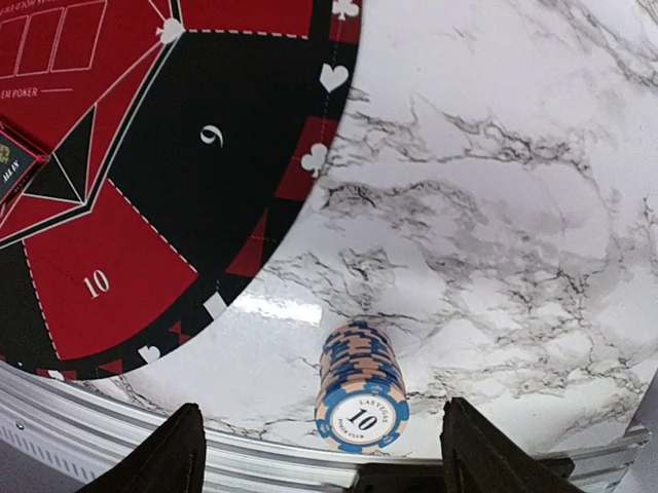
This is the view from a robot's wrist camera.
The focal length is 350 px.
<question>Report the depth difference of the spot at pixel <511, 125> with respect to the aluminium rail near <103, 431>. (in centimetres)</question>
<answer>Approximately -4.5 centimeters</answer>
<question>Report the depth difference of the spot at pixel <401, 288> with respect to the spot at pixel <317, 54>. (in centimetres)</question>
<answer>Approximately 2.5 centimeters</answer>
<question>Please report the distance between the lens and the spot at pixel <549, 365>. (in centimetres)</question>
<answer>Approximately 19.4 centimeters</answer>
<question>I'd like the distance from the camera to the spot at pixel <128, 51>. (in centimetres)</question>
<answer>Approximately 15.9 centimeters</answer>
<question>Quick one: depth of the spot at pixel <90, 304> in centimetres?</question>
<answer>Approximately 18.8 centimeters</answer>
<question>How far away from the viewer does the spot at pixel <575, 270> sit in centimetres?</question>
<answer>Approximately 18.2 centimeters</answer>
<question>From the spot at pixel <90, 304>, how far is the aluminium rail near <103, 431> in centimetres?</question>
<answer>Approximately 11.3 centimeters</answer>
